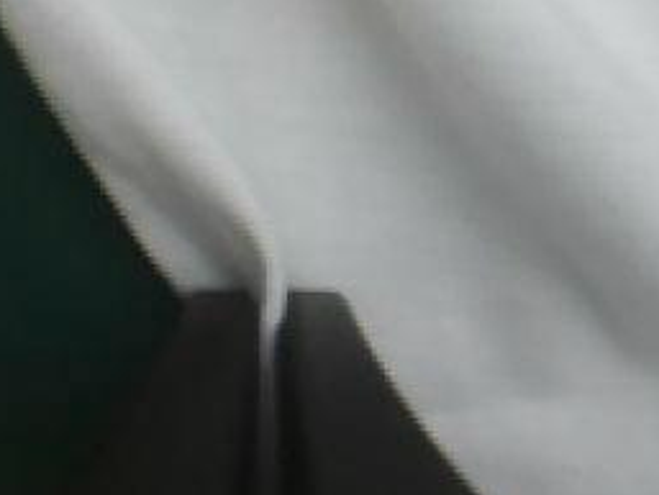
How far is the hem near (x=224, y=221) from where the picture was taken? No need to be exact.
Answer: 12 cm
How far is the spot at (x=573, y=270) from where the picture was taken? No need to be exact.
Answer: 12 cm
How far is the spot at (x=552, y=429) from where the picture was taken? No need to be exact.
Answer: 13 cm
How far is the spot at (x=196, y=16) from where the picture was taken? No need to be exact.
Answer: 12 cm
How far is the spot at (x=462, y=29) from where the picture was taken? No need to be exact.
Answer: 12 cm
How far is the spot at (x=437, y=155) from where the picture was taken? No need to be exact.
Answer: 12 cm
